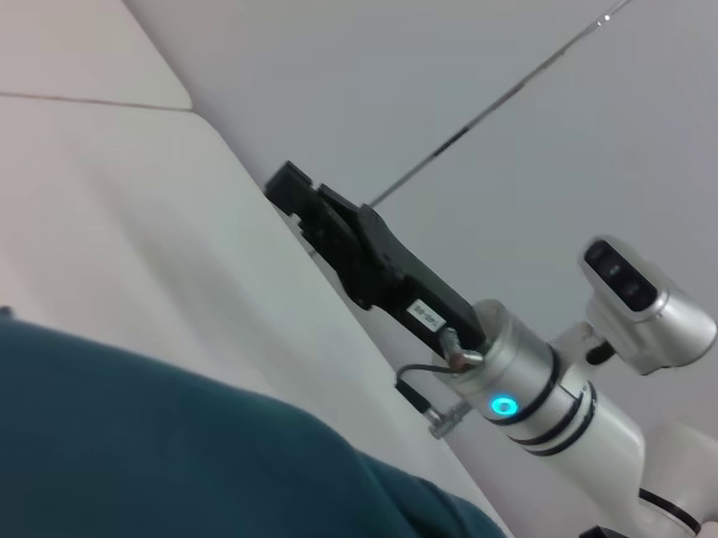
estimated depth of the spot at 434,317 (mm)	492
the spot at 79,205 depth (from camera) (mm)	527
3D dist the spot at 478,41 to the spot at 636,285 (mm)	340
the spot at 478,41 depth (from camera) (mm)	718
